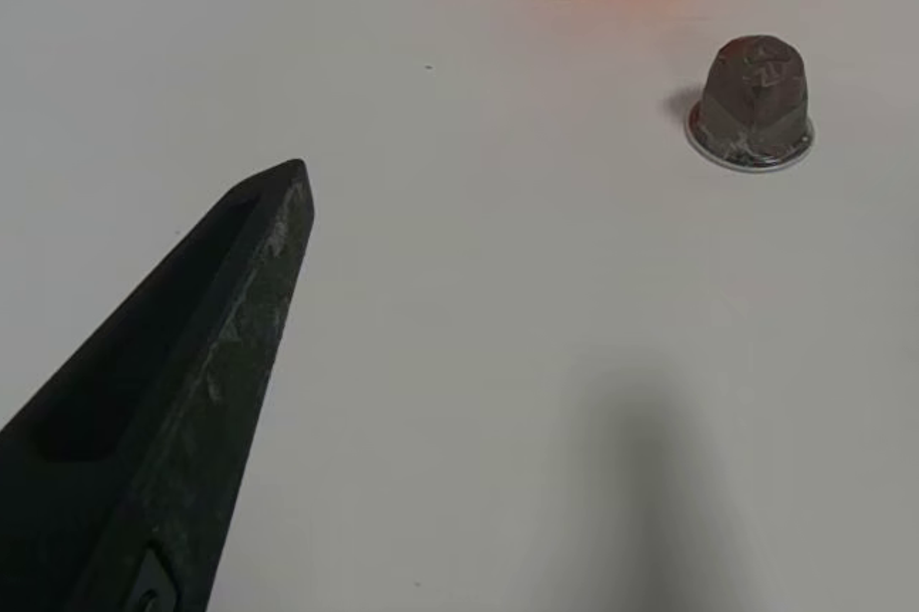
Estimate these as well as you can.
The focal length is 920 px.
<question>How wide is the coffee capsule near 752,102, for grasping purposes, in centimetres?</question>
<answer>3.7</answer>
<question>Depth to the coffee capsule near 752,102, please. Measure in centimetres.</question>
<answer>27.5</answer>
